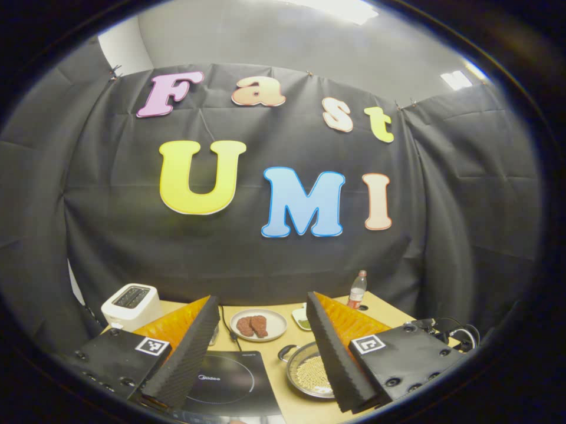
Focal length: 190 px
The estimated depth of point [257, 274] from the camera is 77.0 cm.
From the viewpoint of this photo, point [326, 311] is 11.5 cm away.
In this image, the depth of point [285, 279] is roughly 81.2 cm.
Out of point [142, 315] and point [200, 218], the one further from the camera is point [200, 218].
